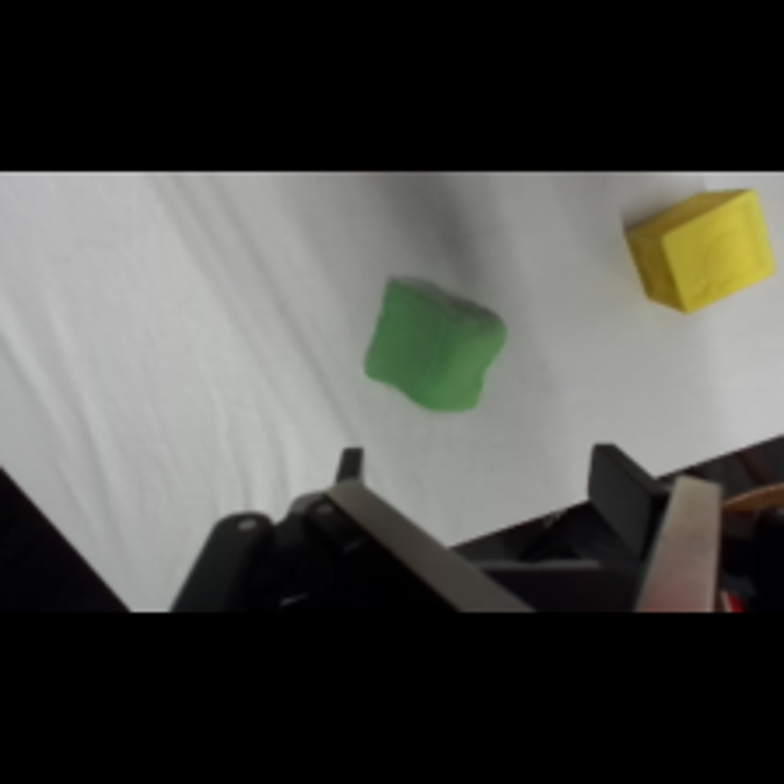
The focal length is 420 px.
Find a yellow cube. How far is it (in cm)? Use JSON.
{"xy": [705, 250], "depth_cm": 26.3}
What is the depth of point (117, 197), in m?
0.315
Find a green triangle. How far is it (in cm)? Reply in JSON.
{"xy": [432, 344], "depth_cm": 29.8}
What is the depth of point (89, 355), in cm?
36.4
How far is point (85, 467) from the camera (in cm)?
40.8
